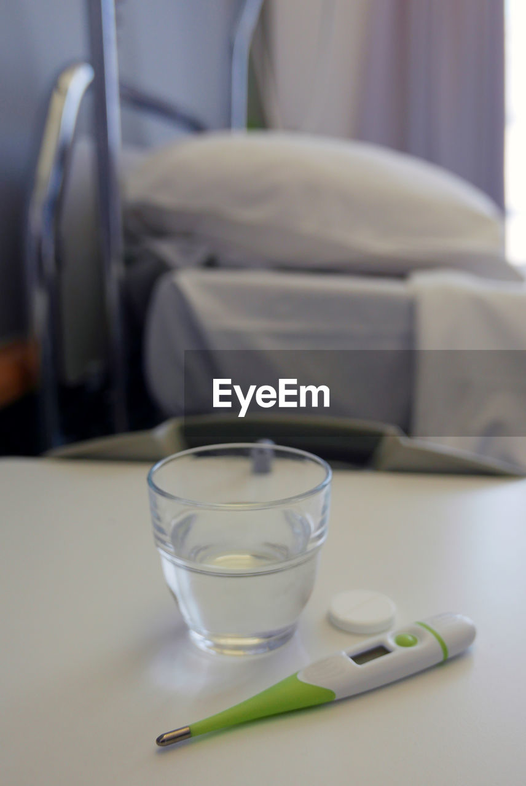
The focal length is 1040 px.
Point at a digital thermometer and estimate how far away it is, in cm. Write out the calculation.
Pixel: (348, 672)
Endpoints: (159, 743), (472, 625)
Apparent size = √((472 − 159)² + (743 − 625)²) = 335 px
True size ≈ 13.1 cm
Distance from the camera = focal length × true size / apparent size = 1040 × 13.1 / 335 = 40.7 cm
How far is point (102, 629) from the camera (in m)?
0.450
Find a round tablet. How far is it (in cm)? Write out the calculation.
Pixel: (362, 611)
Endpoints: (329, 609), (394, 613)
Apparent size = √((394 − 329)² + (613 − 609)²) = 65 px
True size ≈ 2.8 cm
Distance from the camera = focal length × true size / apparent size = 1040 × 2.8 / 65 = 44.8 cm
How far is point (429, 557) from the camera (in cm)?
52.1
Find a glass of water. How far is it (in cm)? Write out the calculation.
Pixel: (241, 540)
Endpoints: (239, 653), (241, 444)
Apparent size = √((241 − 239)² + (653 − 444)²) = 209 px
True size ≈ 8.8 cm
Distance from the camera = focal length × true size / apparent size = 1040 × 8.8 / 209 = 43.8 cm
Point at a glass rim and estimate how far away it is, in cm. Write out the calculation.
Pixel: (239, 504)
Endpoints: (147, 480), (331, 476)
Apparent size = √((331 − 147)² + (480 − 476)²) = 184 px
True size ≈ 7.6 cm
Distance from the camera = focal length × true size / apparent size = 1040 × 7.6 / 184 = 43.0 cm
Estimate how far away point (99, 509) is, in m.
0.586
